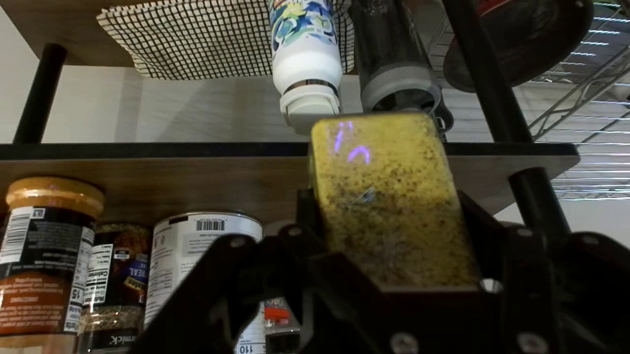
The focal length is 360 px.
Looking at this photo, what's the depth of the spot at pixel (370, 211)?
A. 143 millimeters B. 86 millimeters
A
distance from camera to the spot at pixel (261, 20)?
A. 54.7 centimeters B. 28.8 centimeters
A
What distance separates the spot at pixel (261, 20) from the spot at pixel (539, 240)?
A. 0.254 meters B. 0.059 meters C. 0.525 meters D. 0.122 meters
C
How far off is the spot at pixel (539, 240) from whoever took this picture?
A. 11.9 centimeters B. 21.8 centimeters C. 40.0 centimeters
A
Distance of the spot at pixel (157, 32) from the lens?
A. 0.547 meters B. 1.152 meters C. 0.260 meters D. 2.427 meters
A
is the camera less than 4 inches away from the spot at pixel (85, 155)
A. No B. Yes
A
